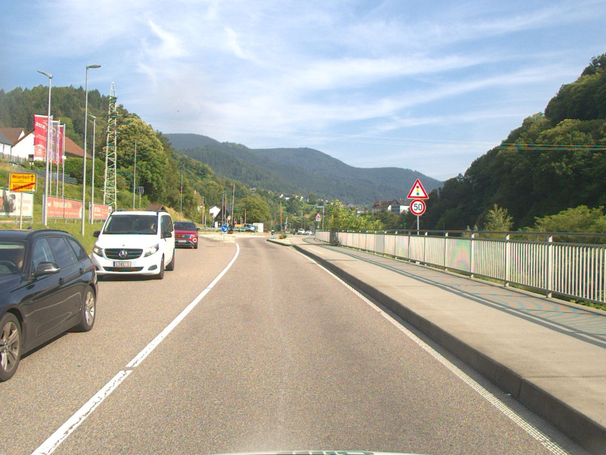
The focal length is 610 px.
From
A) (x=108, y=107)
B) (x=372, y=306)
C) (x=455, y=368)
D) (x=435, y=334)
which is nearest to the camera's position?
(x=455, y=368)

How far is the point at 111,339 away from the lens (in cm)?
803

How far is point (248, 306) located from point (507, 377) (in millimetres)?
6078

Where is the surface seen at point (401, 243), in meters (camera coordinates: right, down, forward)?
(4.01, 0.64, 25.06)

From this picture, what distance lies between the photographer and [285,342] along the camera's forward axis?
8012 mm

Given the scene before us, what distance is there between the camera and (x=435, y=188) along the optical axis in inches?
919

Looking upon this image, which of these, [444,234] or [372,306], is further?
[444,234]

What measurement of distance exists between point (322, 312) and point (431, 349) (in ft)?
11.0

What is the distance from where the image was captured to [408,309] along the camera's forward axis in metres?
10.5

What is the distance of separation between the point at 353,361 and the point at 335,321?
2925 mm

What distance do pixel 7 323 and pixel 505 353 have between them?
513 centimetres

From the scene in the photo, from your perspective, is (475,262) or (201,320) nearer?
(201,320)

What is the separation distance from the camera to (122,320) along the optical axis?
966cm

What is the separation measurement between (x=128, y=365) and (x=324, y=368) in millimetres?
2133

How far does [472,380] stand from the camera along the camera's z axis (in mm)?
6207

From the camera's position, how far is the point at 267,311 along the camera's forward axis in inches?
426

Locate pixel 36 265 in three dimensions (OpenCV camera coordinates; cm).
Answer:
(-346, 47, 787)

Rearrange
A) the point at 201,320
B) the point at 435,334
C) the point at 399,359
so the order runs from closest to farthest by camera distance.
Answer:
the point at 399,359
the point at 435,334
the point at 201,320

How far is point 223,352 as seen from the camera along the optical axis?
735 cm

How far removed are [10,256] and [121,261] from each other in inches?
309

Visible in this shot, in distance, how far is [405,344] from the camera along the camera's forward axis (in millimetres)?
7979

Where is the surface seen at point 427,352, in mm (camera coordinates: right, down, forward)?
(1524, 1456, 7528)

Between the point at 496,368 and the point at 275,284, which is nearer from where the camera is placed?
the point at 496,368
